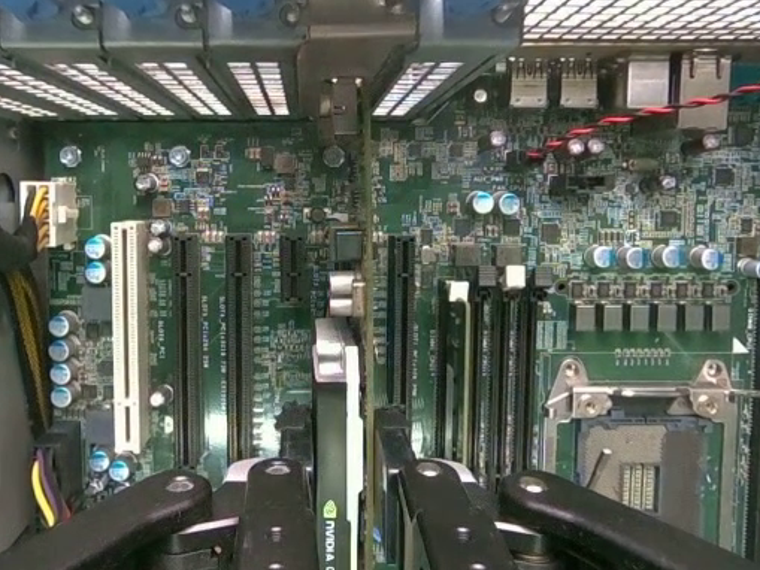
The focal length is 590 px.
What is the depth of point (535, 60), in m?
0.204
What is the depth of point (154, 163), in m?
0.225
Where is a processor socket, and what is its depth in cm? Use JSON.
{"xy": [647, 439], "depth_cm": 22.8}
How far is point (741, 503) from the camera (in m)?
0.230
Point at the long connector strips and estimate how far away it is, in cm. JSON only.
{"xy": [239, 343], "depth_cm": 22.6}
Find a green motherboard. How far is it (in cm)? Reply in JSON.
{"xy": [550, 209], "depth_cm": 22.5}
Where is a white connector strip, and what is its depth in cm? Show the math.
Pixel: (129, 336)
Opposite edges: (130, 221), (130, 452)
Size in the image = 452 - 221 = 231 px
Real size ≈ 8.5 cm
Distance = focal length · real size / size in the image = 590 · 8.5 / 231 = 21.7 cm
